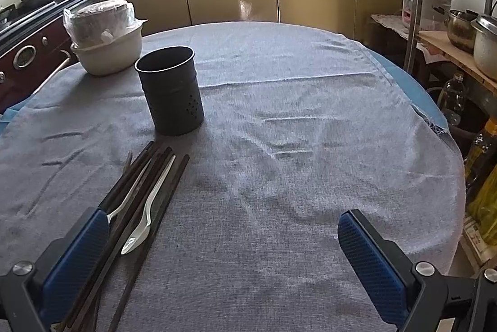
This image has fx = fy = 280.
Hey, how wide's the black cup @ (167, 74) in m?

0.069

